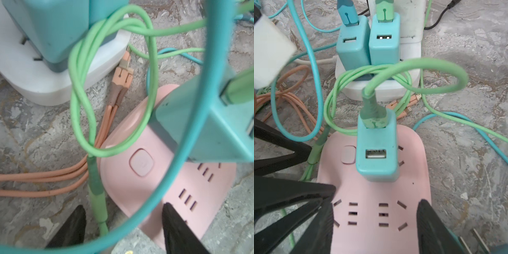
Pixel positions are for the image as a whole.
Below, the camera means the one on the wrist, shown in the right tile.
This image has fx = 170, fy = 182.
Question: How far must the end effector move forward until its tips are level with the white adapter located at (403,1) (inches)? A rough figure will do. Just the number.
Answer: 5

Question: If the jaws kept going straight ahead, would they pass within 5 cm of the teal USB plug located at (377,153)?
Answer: Yep.

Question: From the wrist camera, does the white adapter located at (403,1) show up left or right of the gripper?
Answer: right

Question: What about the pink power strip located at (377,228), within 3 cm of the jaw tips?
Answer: Nope.

